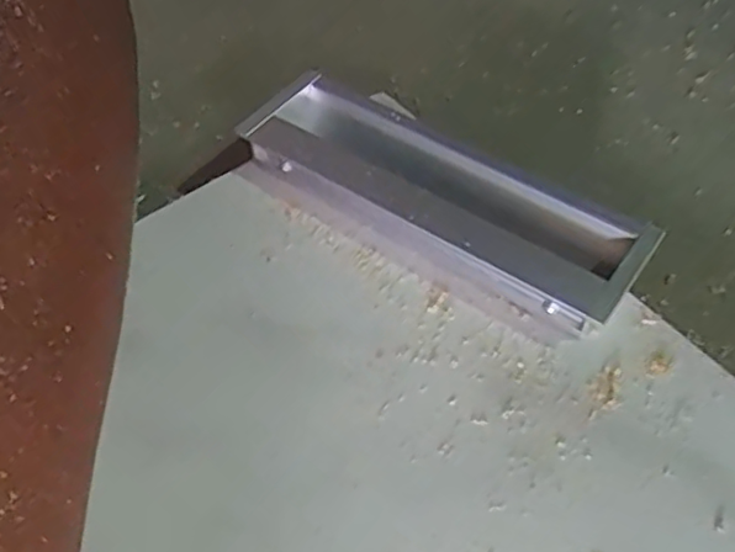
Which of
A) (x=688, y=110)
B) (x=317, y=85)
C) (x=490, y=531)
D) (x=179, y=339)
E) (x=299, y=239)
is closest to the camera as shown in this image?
(x=490, y=531)

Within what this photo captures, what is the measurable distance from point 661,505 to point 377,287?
9.3cm

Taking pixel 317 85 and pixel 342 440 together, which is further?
pixel 317 85

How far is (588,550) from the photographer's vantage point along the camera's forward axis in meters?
0.173

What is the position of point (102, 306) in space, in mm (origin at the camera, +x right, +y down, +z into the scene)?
(-63, 7, 178)

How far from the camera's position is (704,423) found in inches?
7.59

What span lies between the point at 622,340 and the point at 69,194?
0.489ft

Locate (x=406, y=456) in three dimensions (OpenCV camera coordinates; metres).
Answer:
(0.010, 0.046, 0.189)

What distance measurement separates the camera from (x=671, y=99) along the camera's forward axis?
12.41 inches

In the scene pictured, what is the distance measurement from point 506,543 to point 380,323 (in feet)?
0.221

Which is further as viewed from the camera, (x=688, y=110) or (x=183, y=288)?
(x=688, y=110)

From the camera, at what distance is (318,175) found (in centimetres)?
22.9

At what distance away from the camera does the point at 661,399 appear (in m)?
0.198

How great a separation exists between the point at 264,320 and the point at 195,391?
28 mm

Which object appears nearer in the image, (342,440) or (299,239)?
(342,440)

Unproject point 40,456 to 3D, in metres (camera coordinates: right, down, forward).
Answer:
(-0.063, 0.034, 0.143)

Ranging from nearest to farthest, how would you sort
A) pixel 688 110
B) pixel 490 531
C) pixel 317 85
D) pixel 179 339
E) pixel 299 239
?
pixel 490 531
pixel 179 339
pixel 299 239
pixel 317 85
pixel 688 110

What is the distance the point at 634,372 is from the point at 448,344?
5.0cm

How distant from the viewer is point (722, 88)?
29.5cm

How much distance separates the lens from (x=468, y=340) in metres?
0.207

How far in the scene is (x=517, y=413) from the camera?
0.194 meters

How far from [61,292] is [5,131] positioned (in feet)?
0.136

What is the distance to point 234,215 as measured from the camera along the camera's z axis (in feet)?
0.768
